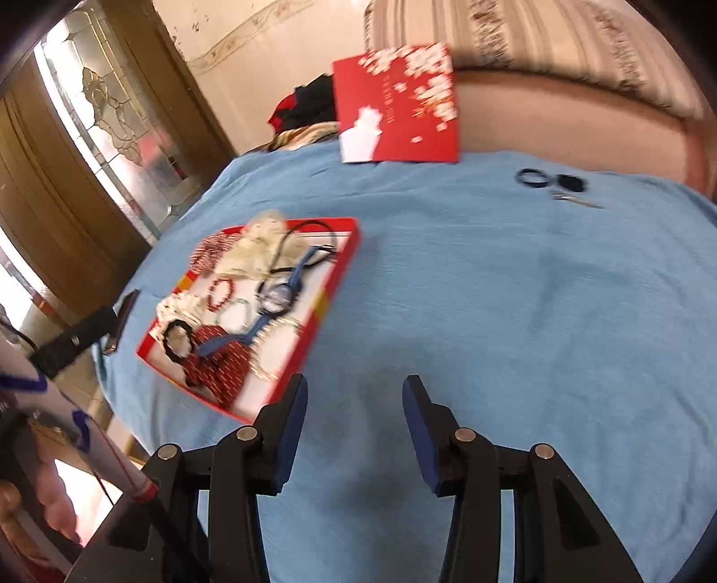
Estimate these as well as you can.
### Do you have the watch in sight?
Yes.

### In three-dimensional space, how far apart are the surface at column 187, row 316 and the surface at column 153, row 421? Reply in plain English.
The straight-line distance between the surface at column 187, row 316 and the surface at column 153, row 421 is 150 mm.

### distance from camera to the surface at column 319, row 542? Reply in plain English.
The surface at column 319, row 542 has a depth from the camera of 149 mm.

